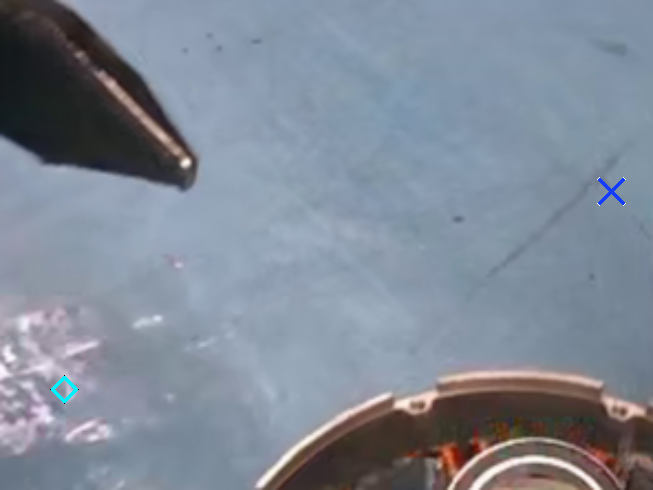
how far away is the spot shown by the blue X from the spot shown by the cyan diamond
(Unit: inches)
Straight line: 5.4 inches.
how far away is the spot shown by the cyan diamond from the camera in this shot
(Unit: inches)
It's about 8.4 inches away.
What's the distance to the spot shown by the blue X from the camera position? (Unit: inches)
It's 9.7 inches away.
